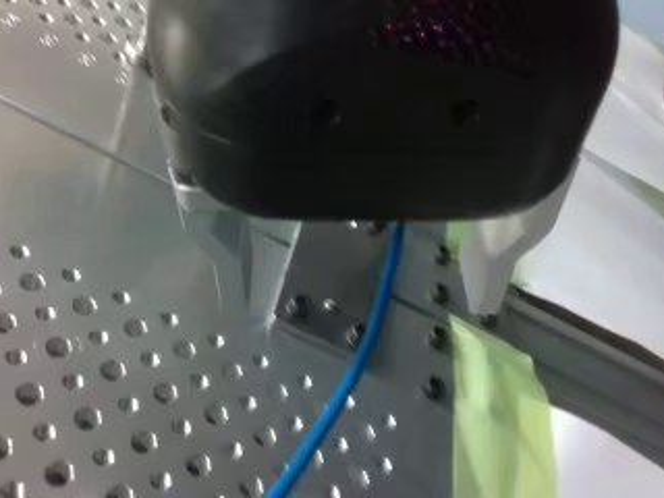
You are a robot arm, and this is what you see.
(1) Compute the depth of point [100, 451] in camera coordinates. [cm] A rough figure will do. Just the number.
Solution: 20
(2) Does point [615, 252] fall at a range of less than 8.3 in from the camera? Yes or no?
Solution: no
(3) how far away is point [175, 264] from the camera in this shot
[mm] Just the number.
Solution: 264
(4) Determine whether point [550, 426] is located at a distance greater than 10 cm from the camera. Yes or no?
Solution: yes
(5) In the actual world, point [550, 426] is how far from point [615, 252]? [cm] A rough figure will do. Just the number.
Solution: 19
